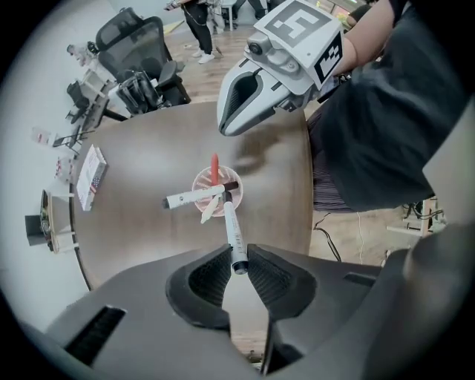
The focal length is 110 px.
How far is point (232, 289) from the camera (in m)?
0.267
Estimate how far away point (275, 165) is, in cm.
28.3
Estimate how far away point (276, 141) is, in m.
0.286
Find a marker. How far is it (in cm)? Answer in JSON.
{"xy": [171, 202], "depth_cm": 13.5}
